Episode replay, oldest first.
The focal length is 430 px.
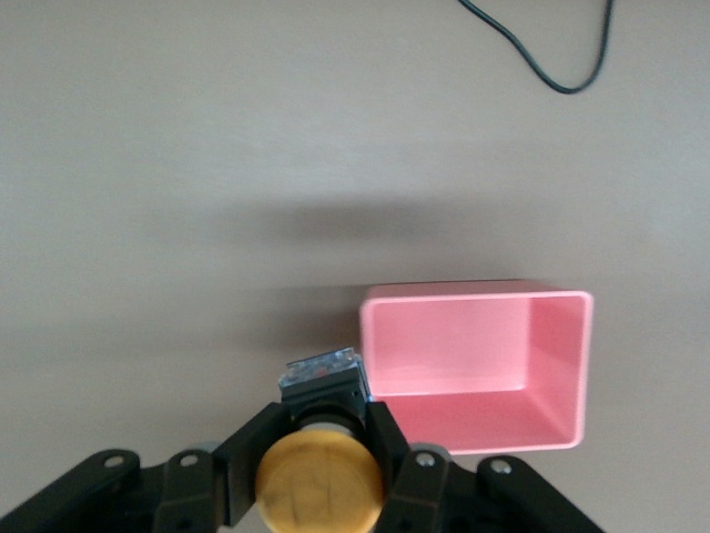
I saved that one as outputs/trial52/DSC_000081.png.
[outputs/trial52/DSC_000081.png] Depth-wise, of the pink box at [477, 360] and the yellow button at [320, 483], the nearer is the yellow button.
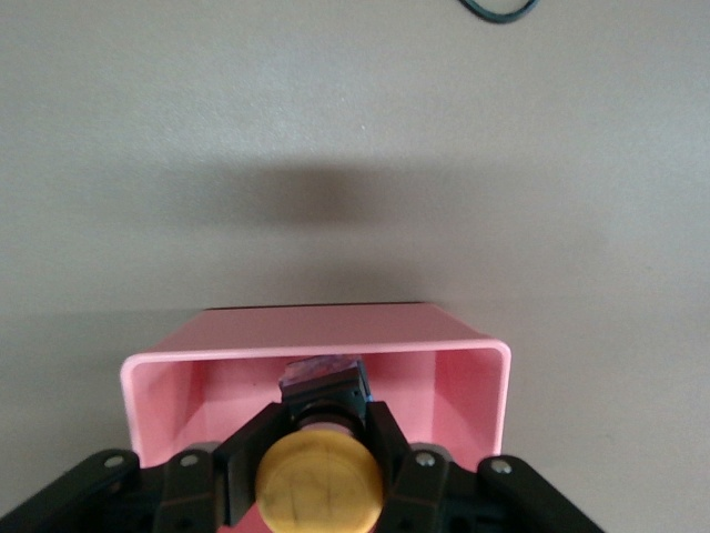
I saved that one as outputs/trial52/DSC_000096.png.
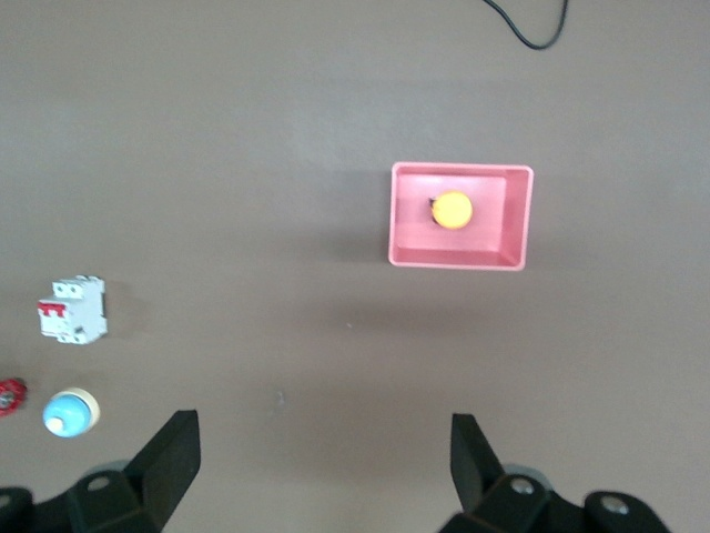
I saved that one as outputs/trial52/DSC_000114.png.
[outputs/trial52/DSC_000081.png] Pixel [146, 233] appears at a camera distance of 12.5 inches.
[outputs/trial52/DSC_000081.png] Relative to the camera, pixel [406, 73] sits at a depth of 12.1 inches.
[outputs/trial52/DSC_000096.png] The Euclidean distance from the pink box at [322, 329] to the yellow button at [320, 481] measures 2.7 inches.
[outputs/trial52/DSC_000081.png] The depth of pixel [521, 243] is 13.1 inches.
